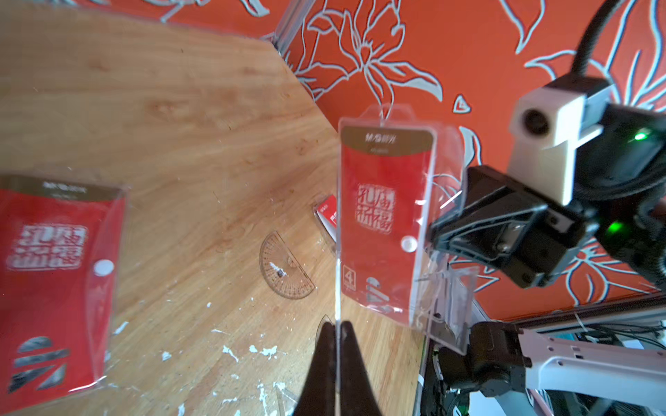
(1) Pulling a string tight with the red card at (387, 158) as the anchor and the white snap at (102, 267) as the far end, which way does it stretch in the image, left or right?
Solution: left
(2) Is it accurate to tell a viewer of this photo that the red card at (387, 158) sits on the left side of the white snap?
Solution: no
